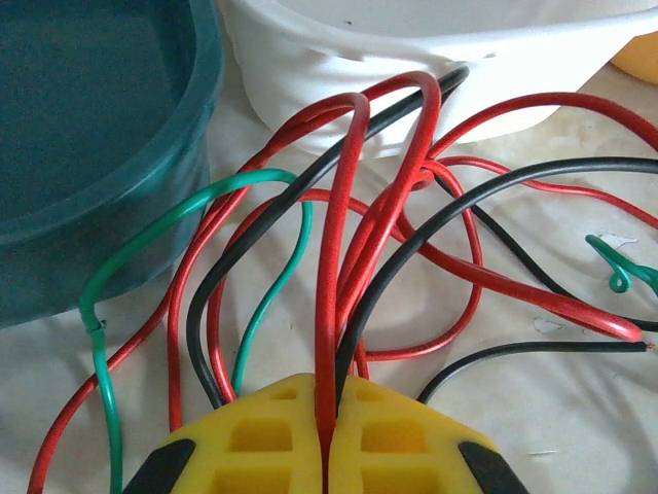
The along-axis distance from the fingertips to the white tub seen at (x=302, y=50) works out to 43 millimeters.
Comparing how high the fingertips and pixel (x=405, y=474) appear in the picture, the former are higher.
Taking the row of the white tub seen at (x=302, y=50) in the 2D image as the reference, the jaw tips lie below it.
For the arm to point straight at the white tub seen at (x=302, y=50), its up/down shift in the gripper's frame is 73 millimeters up.
